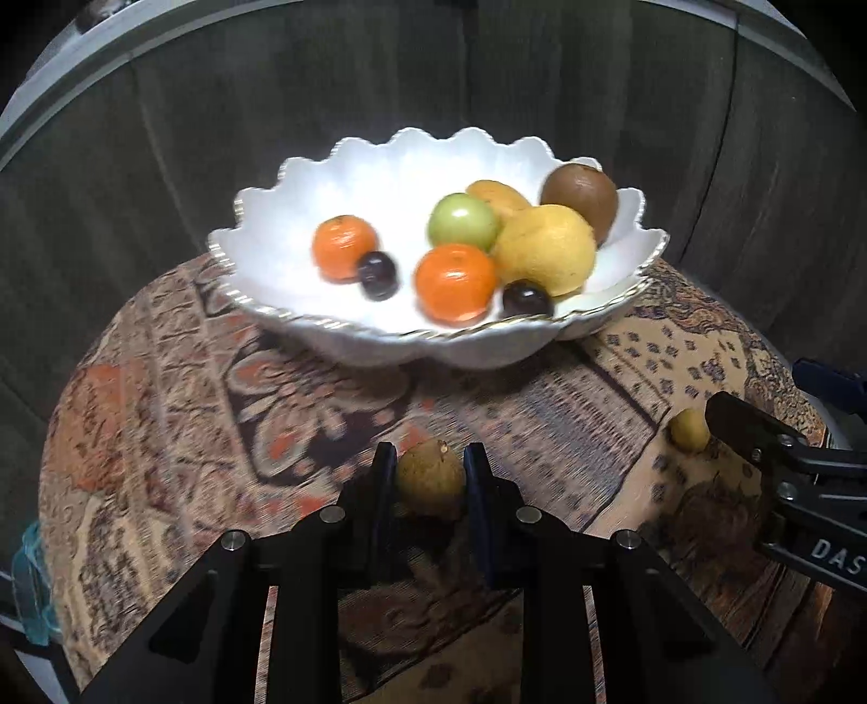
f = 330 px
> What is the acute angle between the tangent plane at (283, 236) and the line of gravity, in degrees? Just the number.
43
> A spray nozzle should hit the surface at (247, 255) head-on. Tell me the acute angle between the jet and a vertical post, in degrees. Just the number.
55
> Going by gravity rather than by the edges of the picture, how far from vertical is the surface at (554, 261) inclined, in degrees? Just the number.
28
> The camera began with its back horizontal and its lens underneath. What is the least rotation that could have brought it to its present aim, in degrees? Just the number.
39
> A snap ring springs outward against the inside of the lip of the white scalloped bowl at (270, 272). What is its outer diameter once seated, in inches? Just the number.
11
